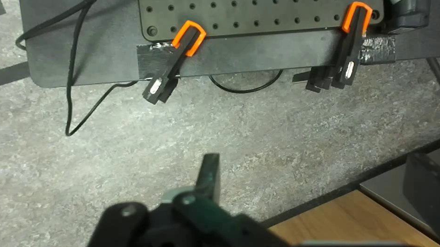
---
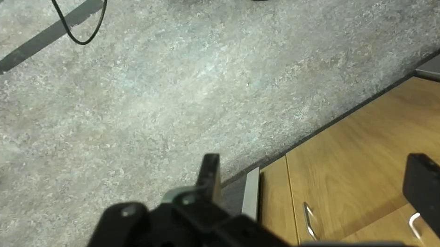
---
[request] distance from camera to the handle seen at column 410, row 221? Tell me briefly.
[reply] 0.44 m, roughly.
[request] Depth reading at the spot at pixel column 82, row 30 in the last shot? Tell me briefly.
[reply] Around 1.25 m.
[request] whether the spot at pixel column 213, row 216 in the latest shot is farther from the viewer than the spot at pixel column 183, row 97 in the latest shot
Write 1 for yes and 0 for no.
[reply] 0
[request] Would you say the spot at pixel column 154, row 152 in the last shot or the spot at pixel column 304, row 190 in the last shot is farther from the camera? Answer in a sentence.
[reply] I think the spot at pixel column 154, row 152 in the last shot.
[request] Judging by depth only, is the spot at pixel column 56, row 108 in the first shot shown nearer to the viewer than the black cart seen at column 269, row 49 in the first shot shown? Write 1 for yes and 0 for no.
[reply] 0
